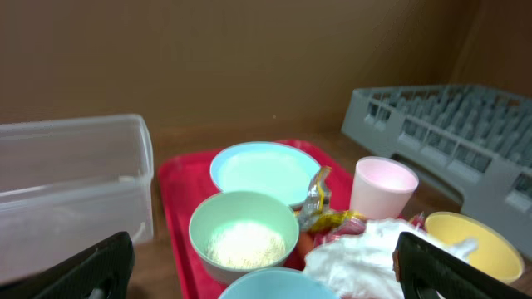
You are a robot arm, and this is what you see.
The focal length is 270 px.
If the camera had to face away from the yellow cup located at (495, 258), which way would it rotate, left or right?
Left.
Which of the gripper's sides, right or left, faces away from the yellow cup located at (495, 258) from the wrist camera's view?
Left.
